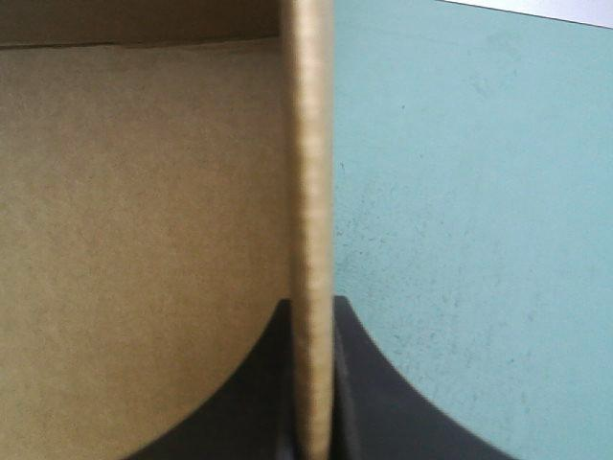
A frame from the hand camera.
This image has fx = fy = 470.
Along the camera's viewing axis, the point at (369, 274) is 42 centimetres out.
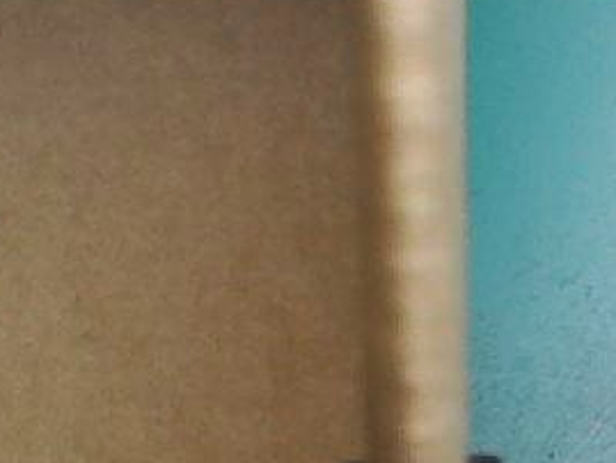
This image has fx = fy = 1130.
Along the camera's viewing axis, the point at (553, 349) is 46 centimetres out.
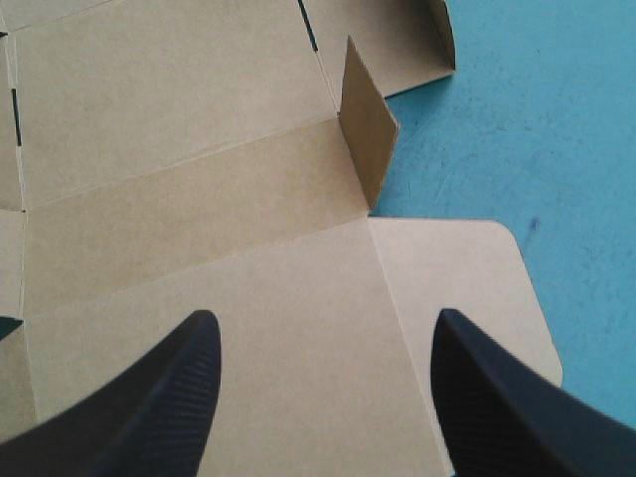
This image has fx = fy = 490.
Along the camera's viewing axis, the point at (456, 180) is 39 centimetres out.
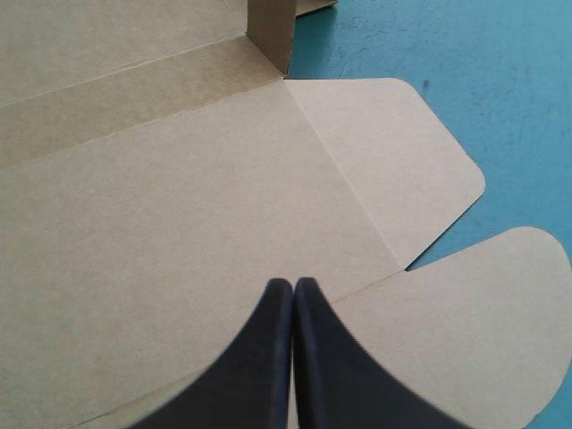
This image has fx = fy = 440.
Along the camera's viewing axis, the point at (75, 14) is 44 centimetres out.
